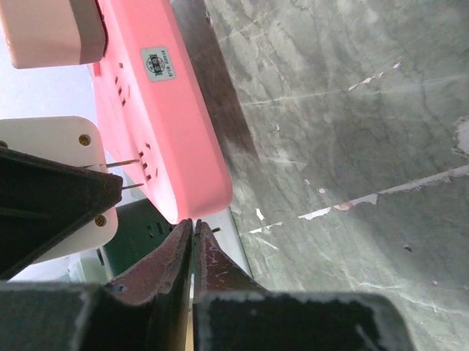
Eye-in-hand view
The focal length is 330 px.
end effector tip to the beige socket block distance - 12.2 cm
